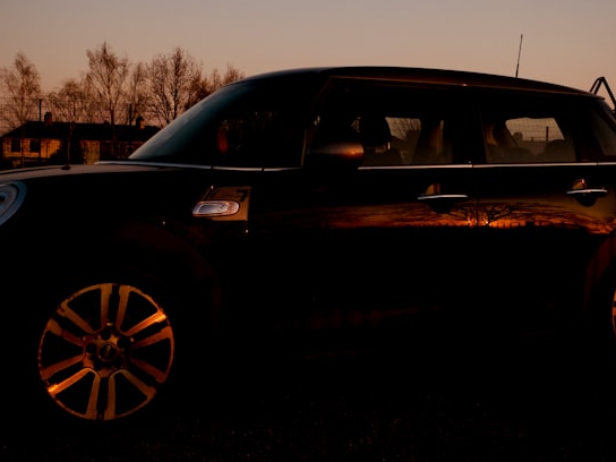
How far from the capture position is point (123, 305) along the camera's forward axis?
3.85 meters

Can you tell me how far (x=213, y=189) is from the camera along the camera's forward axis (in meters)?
4.04

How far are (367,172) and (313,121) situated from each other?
14.3 inches

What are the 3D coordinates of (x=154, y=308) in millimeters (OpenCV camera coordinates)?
(-658, 332, 3912)

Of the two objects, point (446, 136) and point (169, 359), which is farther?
point (446, 136)

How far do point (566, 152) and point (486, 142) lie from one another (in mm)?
597

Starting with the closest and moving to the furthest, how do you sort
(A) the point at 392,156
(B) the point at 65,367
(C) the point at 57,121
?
(B) the point at 65,367, (A) the point at 392,156, (C) the point at 57,121

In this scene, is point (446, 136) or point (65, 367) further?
point (446, 136)

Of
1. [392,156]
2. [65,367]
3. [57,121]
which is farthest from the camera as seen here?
[57,121]

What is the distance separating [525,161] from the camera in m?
4.97

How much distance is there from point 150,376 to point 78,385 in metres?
0.30

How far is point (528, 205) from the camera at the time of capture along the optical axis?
4775mm

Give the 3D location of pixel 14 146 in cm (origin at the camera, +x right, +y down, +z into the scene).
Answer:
(-836, -241, 2587)

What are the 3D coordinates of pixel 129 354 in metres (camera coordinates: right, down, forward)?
(-0.76, 0.53, 3.91)

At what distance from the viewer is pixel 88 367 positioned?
12.7 feet

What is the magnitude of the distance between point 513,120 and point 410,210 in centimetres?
105

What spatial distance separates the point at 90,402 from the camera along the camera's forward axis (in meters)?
3.88

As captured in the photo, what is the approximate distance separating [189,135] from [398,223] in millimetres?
1199

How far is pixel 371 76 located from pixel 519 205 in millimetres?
1029

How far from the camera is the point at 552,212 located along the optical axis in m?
4.86

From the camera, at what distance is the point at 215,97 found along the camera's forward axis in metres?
5.06

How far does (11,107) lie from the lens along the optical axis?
2124cm
